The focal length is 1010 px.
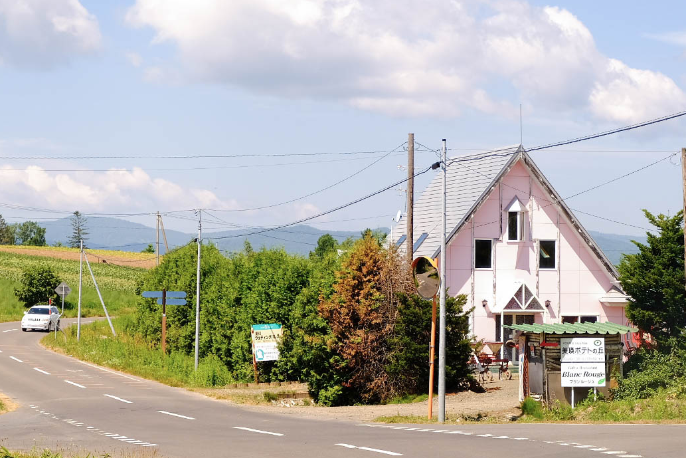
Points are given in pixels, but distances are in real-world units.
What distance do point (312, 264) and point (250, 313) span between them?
370 cm

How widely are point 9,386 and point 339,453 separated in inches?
1073

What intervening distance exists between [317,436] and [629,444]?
645 cm

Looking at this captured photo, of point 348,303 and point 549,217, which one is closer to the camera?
point 348,303

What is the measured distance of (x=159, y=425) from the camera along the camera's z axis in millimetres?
25514

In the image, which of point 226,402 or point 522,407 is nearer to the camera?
point 522,407

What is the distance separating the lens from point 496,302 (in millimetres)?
45797

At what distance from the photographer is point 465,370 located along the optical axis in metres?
34.1

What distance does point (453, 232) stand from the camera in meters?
44.0

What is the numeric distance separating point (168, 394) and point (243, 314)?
20.6ft

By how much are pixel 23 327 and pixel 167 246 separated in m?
12.5

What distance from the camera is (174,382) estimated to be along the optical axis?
4401cm

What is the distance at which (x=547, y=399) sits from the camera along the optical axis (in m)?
28.8

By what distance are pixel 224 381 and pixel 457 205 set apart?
526 inches

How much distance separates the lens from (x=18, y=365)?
2003 inches

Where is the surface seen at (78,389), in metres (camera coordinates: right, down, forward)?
(-10.55, 6.39, 40.54)

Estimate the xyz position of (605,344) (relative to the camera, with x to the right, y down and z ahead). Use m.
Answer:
(7.49, 3.30, 28.71)

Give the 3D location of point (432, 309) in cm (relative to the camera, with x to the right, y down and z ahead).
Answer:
(279, 250, 3137)

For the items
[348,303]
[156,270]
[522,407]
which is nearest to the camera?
[522,407]

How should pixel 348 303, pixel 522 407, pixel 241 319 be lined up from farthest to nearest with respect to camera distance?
pixel 241 319 > pixel 348 303 > pixel 522 407

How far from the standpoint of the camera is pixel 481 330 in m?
45.4

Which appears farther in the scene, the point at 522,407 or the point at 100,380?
the point at 100,380

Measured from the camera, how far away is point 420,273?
115 feet
